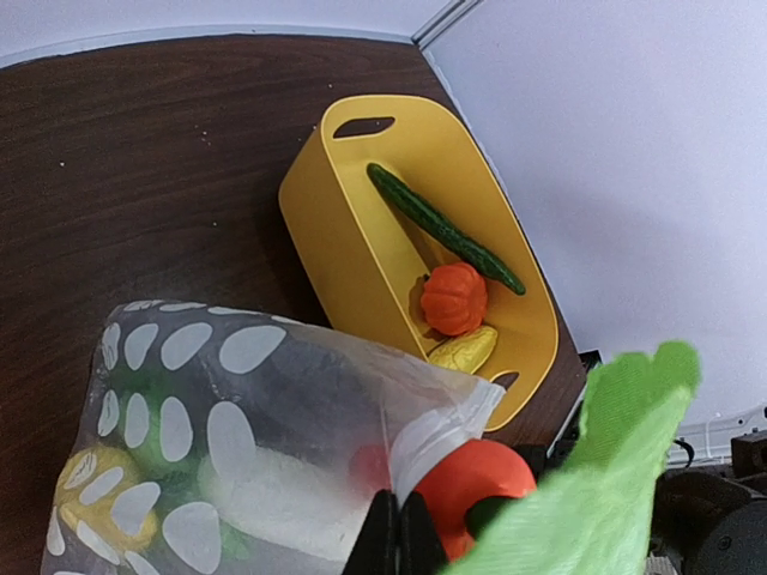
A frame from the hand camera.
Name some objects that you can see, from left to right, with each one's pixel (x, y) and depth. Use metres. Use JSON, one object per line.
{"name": "yellow plastic basket", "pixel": [366, 264], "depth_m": 0.292}
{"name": "green cucumber", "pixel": [393, 189], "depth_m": 0.458}
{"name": "orange pumpkin", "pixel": [454, 298], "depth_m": 0.418}
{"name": "yellow vegetable", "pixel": [466, 353], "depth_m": 0.418}

